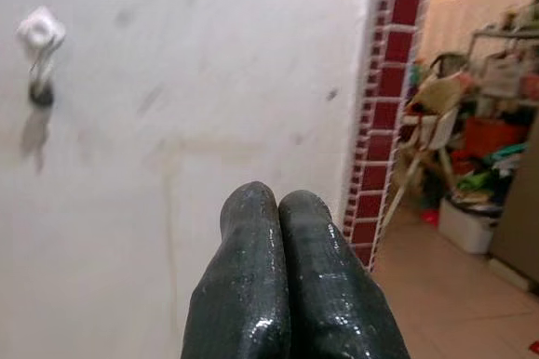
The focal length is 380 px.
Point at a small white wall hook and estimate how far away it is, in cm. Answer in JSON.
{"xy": [41, 33], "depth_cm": 44.3}
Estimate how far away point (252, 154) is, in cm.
54.8
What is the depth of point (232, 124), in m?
0.528
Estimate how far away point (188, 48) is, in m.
0.486
